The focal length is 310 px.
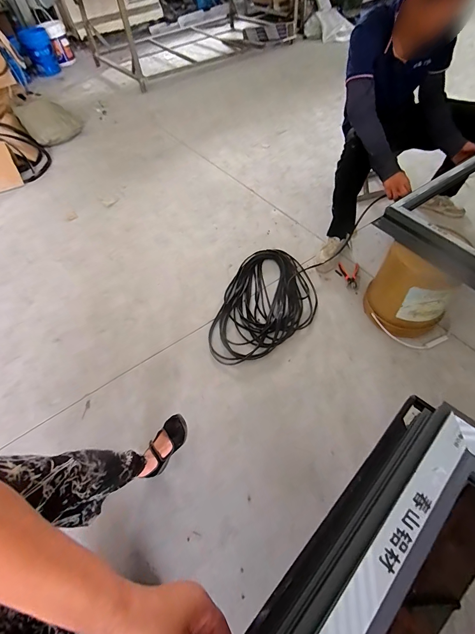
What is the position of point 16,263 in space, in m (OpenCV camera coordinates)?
(-1.224, -0.296, 1.720)

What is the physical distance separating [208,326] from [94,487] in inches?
31.17

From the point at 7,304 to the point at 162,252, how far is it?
0.81 metres

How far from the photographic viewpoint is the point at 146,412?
3.940 ft

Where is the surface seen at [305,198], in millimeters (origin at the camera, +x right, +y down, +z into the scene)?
(394, -691, 1813)

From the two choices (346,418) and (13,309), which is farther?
(13,309)

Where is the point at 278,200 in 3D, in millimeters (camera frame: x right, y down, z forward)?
(241, -689, 1839)

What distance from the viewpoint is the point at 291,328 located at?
1.35 meters

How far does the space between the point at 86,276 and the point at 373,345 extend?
1439 millimetres

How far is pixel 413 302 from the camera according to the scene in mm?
1127

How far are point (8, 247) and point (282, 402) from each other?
174.9 centimetres

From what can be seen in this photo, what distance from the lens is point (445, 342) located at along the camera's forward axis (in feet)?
4.09

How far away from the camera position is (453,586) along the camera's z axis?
1.027 feet

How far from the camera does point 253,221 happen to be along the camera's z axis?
1.77 meters

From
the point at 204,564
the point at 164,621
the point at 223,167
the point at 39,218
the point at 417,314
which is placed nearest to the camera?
the point at 164,621

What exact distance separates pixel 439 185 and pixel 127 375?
55.48 inches

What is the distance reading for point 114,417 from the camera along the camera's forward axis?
1204mm

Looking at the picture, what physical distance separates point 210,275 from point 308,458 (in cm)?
94.4

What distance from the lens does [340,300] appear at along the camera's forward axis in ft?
4.65

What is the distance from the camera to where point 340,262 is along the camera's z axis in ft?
4.89

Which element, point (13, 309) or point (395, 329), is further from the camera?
point (13, 309)

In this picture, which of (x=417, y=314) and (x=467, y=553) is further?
(x=417, y=314)

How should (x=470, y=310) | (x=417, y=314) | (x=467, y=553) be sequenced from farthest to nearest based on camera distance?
(x=470, y=310), (x=417, y=314), (x=467, y=553)
